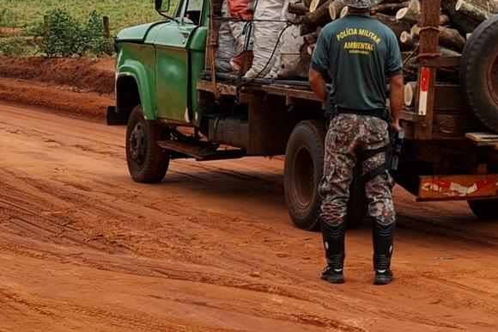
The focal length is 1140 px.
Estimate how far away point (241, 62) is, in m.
10.984
